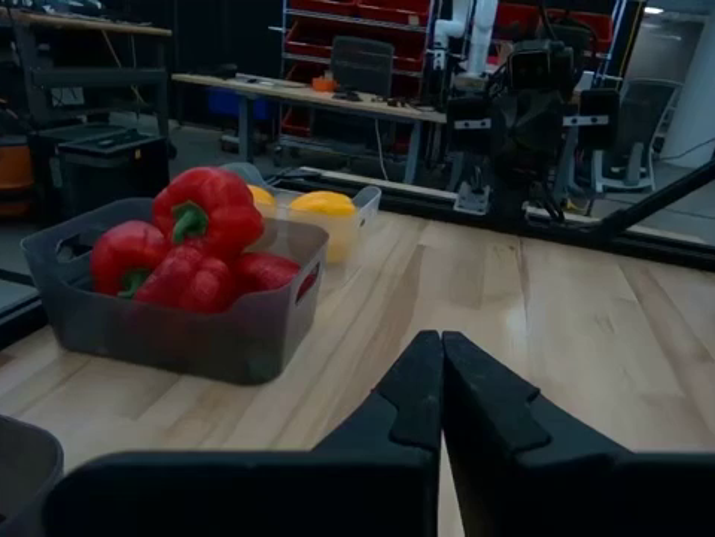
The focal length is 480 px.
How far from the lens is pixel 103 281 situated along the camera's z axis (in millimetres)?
394

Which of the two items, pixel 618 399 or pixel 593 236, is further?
pixel 593 236

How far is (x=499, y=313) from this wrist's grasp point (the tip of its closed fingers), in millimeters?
408

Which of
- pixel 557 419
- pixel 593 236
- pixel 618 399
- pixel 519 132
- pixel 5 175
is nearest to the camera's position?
pixel 557 419

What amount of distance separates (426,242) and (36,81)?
10.289 feet

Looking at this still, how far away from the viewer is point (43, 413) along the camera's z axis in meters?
0.325

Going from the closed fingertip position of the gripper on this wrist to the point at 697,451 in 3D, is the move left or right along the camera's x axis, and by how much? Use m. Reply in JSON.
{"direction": "right", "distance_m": 0.228}

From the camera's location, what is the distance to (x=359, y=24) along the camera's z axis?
3428 millimetres

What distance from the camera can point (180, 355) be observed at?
0.362 metres

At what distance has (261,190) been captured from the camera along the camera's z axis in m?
0.553

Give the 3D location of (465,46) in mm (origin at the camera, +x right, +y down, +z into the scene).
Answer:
(563, -1150, 2467)

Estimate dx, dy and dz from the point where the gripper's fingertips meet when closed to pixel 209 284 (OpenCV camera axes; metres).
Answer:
(-0.125, -0.009, 0.245)

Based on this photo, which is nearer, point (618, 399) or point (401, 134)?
point (618, 399)

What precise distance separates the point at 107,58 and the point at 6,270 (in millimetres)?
1994

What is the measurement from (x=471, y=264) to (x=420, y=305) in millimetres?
141

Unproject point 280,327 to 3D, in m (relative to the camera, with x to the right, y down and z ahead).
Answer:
(-0.055, 0.043, 0.357)

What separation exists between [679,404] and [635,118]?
2966mm

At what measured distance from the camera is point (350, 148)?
11.326 ft

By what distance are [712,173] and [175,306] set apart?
702 millimetres

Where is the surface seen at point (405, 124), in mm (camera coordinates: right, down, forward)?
(338, -991, 3320)

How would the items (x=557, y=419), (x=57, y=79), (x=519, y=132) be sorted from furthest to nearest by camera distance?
(x=57, y=79) → (x=519, y=132) → (x=557, y=419)

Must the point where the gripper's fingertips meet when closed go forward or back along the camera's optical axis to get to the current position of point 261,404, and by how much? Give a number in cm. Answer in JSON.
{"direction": "forward", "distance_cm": 23.7}

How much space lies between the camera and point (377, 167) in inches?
135.45

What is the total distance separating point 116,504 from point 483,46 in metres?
2.698

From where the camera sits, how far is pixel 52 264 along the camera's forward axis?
37.8 cm

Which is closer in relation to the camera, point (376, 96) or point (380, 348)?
point (380, 348)

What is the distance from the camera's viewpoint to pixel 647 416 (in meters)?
0.358
